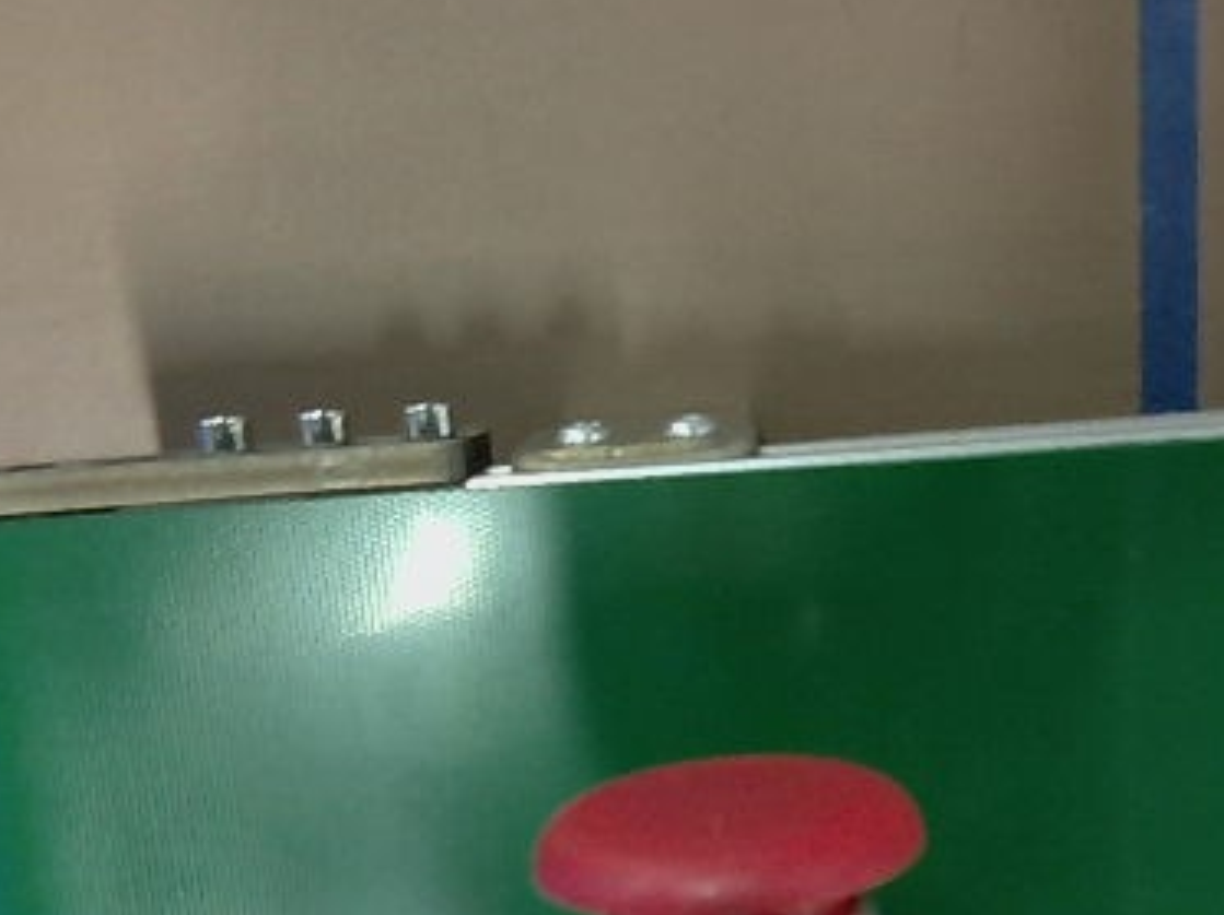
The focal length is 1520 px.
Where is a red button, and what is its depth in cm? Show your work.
Pixel: (707, 854)
Edge pixels: (536, 854), (917, 854)
Apparent size = 917 − 536 = 381 px
Physical size ≈ 4.1 cm
Depth = focal length × physical size / apparent size = 1520 × 4.1 / 381 = 16.4 cm
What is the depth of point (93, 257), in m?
0.27
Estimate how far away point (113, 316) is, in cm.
27.1
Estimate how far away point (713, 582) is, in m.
0.21
